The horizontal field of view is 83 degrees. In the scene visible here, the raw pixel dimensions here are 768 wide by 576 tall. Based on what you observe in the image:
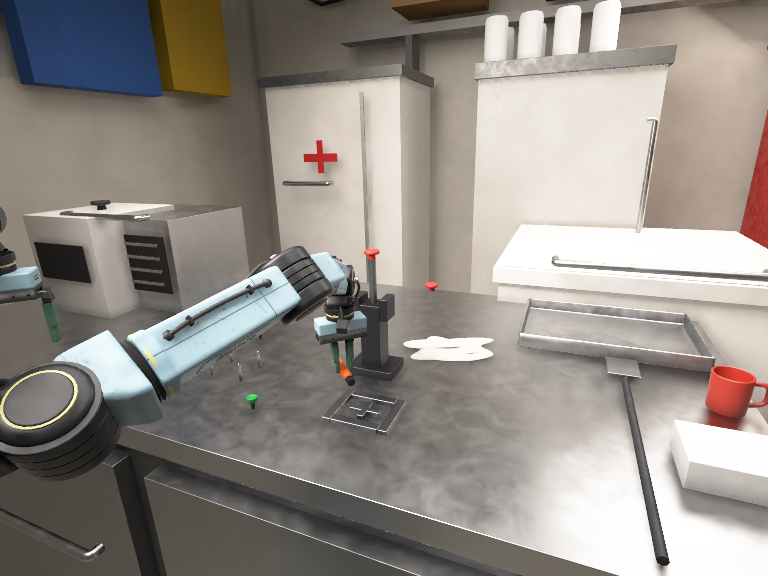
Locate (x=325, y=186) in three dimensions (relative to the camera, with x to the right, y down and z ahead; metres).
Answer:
(-0.392, -0.680, 2.929)

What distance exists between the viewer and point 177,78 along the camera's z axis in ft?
9.36

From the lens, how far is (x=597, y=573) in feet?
2.10

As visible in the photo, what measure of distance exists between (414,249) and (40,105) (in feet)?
7.42

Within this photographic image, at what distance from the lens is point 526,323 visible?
1485mm

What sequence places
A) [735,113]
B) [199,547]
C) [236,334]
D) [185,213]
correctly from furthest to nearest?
[735,113] → [185,213] → [199,547] → [236,334]

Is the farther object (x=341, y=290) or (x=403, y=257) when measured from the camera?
(x=403, y=257)

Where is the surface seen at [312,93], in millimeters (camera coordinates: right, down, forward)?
(-453, -1232, 2770)

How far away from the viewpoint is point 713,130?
2.67 meters

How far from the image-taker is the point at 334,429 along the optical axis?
3.178 feet

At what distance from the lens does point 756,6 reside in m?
2.44

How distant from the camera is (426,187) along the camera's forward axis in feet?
10.54

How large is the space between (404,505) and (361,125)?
230.2cm

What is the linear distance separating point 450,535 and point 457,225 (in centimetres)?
291.7

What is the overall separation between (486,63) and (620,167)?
0.90 meters

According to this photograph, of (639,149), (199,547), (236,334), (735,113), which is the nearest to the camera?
(236,334)

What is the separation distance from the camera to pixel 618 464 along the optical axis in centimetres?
84.1

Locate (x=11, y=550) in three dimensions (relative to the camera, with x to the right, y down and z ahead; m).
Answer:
(-1.204, 0.849, 1.413)

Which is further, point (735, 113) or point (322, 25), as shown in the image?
point (322, 25)

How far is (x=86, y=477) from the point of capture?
108.1cm

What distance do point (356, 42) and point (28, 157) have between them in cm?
213.4

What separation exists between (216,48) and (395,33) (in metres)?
1.29

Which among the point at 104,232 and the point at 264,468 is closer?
the point at 264,468
